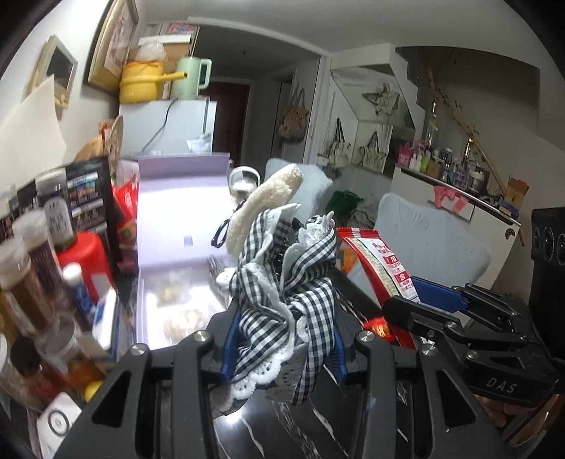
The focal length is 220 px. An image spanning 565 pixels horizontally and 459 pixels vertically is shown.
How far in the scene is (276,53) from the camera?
5.716 feet

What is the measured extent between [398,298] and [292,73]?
3.010 m

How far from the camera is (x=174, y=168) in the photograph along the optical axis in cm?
45.2

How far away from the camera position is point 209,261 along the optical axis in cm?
41.9

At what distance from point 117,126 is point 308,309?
2.575 ft

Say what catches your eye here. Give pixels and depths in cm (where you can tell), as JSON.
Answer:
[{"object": "red container", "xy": [85, 258]}, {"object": "open pale purple box", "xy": [184, 212], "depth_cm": 43.9}, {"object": "soft toy", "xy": [283, 300], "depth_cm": 8.5}, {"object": "black marbled table", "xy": [318, 424]}]

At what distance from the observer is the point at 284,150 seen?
8.462 feet

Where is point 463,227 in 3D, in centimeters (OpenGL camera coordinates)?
(59.0, 3.4, -51.8)

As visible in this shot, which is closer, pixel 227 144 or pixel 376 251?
pixel 376 251

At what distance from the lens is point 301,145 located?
2.196 metres

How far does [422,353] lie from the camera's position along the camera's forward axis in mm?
61

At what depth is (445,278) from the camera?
50.7cm

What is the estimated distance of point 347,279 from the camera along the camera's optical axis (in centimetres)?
53.9

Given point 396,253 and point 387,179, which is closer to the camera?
point 396,253

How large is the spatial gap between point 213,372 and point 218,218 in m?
0.431

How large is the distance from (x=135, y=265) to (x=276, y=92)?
337.8 centimetres

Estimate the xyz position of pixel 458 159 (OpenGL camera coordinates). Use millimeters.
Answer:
(1501, 672, -1276)

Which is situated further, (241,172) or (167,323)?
(241,172)
